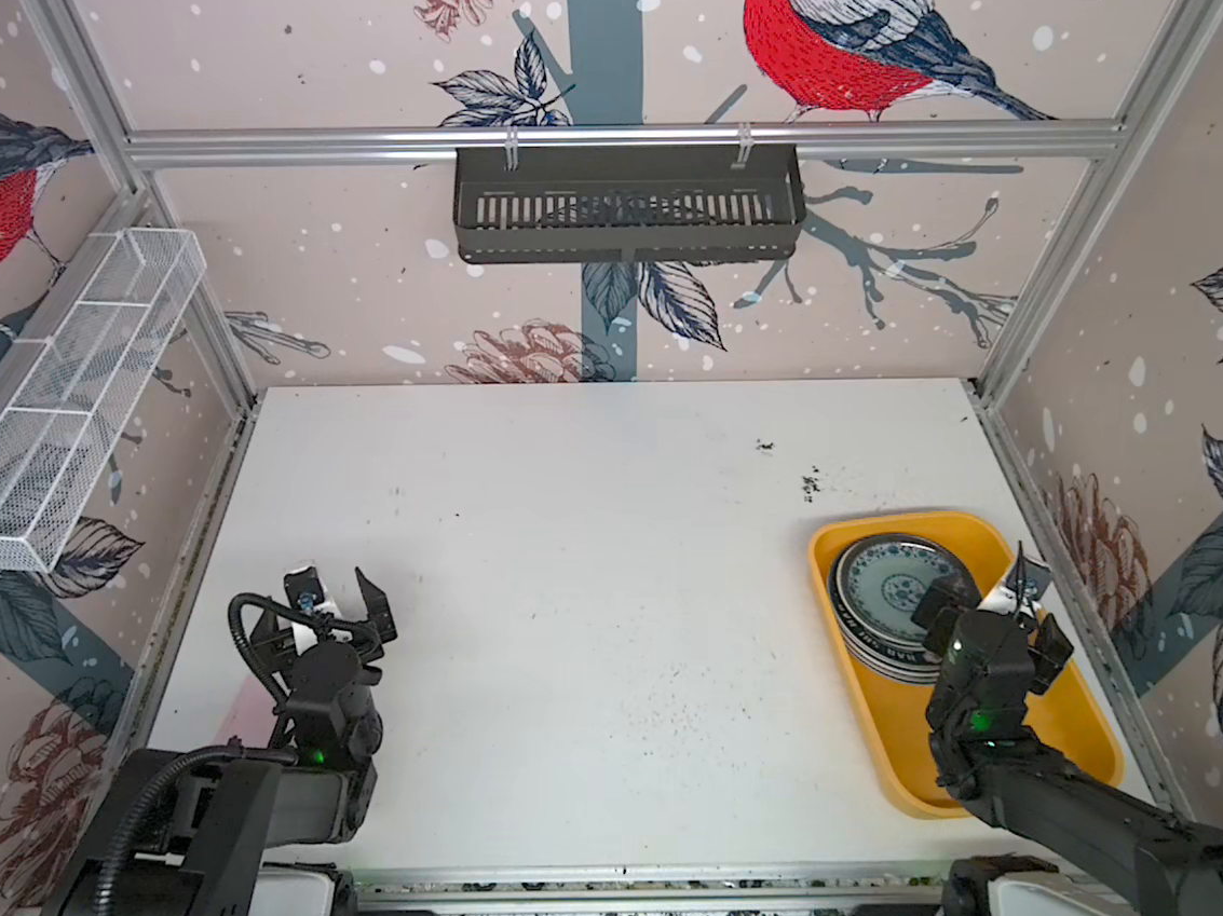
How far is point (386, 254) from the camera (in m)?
1.083
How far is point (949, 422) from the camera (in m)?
1.191
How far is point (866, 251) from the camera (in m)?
1.097
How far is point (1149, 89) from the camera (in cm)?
88.3
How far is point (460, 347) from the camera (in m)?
1.217
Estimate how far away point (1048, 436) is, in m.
1.121
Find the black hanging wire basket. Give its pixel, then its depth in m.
(515, 205), 0.955 m
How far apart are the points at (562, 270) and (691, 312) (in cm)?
20.9
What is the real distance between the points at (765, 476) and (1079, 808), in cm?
62.4
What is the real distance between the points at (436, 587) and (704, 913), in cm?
47.6
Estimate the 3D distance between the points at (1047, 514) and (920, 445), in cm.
20.0
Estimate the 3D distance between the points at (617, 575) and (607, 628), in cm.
7.7
